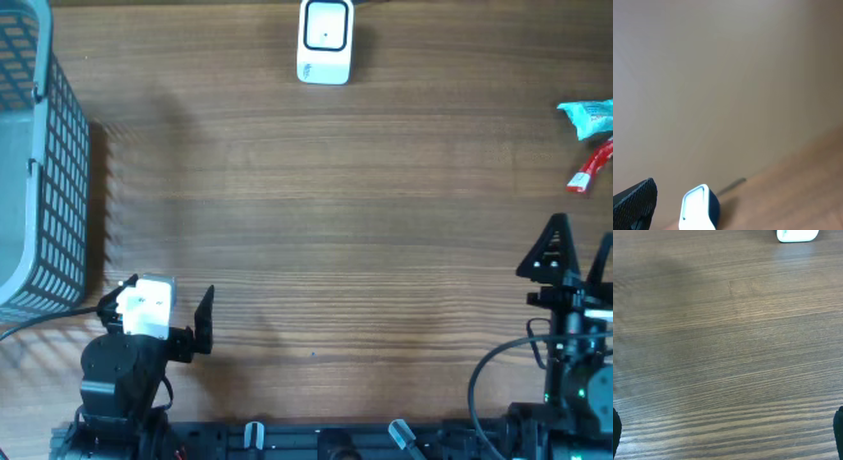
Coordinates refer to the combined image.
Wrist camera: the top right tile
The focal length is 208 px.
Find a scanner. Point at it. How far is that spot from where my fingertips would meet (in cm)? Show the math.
Where the fingertips would meet: pixel (755, 190), depth ≈ 9.5 cm
Scanner: pixel (700, 207), depth ≈ 53.6 cm
Forward = object depth − fingertip depth = 53.6 − 9.5 = 44.1 cm
Right of the fingertips ≈ -14.5 cm
Down from the fingertips ≈ 20.9 cm
Distance = √(forward² + right² + down²) = √(44.1² + (-14.5)² + 20.9²) = 50.9 cm
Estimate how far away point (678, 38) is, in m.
0.57
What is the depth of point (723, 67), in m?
0.60
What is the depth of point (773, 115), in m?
0.64
